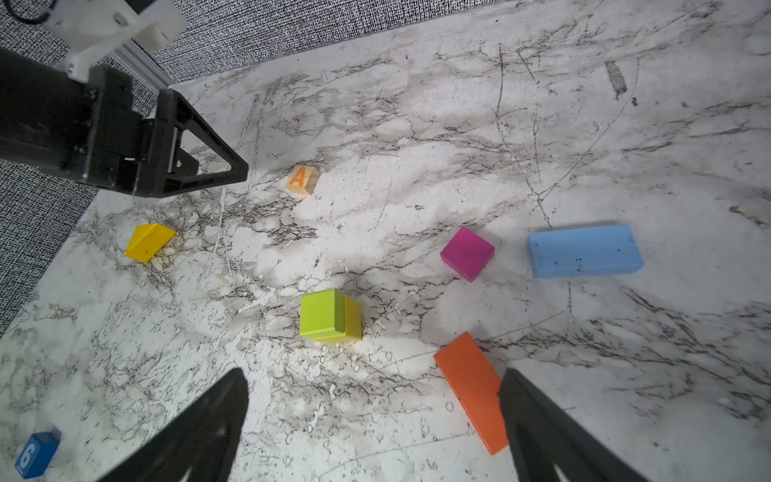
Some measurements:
**Question:** Which way should the gripper drift, left or right, to steer clear of the yellow wedge? Format: JSON
**Answer:** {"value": "right"}

**Question:** With only the camera's flash lighting them and equally reflective surfaces, which should I tell someone will look dimmer, the yellow wedge or the magenta cube at (466, 252)? Format: JSON
**Answer:** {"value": "the yellow wedge"}

**Question:** Scrolling through this picture from its lower end, which of the orange slab at (470, 388) or the lime cube at (324, 312) do you come across first? Format: JSON
**Answer:** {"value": "the orange slab"}

**Question:** Would a robot that believes the lime cube at (324, 312) is further left than the magenta cube at (466, 252) in this view be mistaken? Format: JSON
**Answer:** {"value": "no"}

**Question:** From the camera's view, is it false that the yellow wedge is to the right of the gripper? Format: JSON
**Answer:** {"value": "yes"}

**Question:** To shift a zoomed-in viewing window from the lime cube at (324, 312) over to the orange slab at (470, 388), would the window move left or right? Format: JSON
**Answer:** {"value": "right"}

